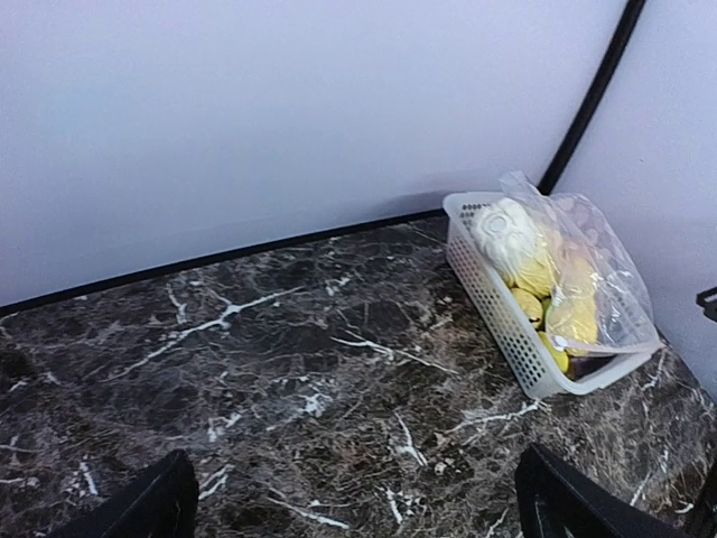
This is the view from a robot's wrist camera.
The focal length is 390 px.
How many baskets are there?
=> There is one basket.
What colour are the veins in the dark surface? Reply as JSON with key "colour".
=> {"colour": "white"}
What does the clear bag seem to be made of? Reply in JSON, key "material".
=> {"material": "plastic"}
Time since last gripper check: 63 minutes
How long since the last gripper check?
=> The last gripper check was 63 minutes ago.
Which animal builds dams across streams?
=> Beavers build dams across streams.
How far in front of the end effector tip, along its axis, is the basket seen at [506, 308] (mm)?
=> 341 mm.
